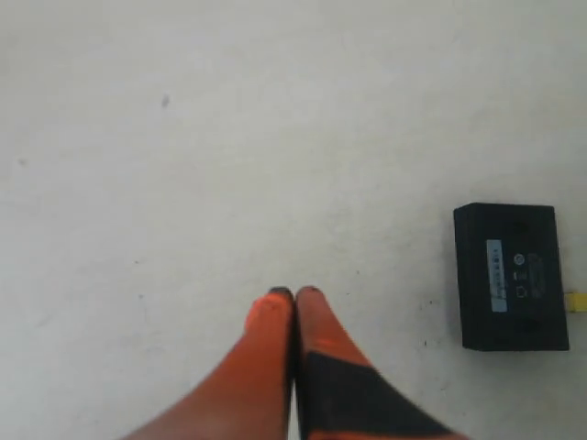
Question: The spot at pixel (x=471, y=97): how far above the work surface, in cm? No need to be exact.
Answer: It's 0 centimetres up.

